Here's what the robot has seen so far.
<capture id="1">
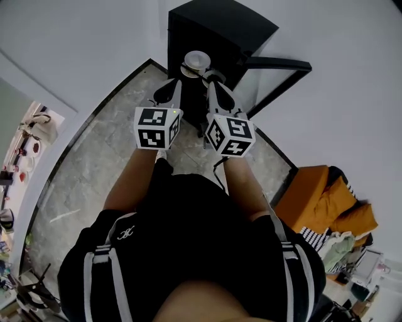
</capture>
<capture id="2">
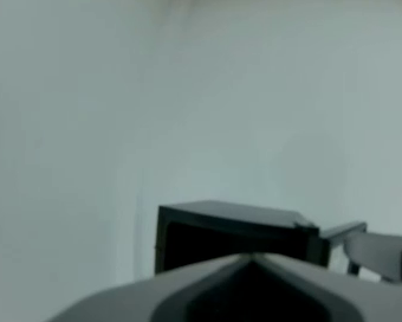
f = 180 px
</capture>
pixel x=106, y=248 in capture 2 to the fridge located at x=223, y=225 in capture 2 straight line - 80.1 centimetres.
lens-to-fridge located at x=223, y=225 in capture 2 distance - 36.3 centimetres.
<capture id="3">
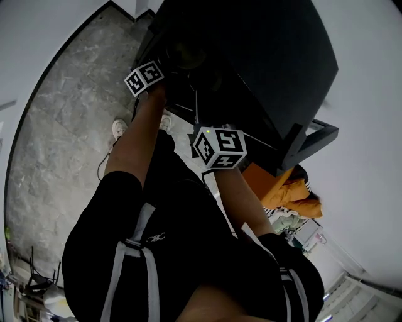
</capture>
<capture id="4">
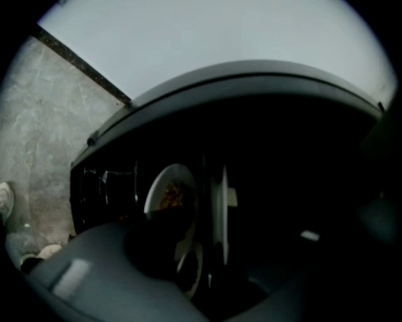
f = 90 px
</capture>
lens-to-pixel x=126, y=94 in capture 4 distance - 46.9 centimetres.
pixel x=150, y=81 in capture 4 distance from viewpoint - 43.8 centimetres.
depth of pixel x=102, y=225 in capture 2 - 84.7 centimetres.
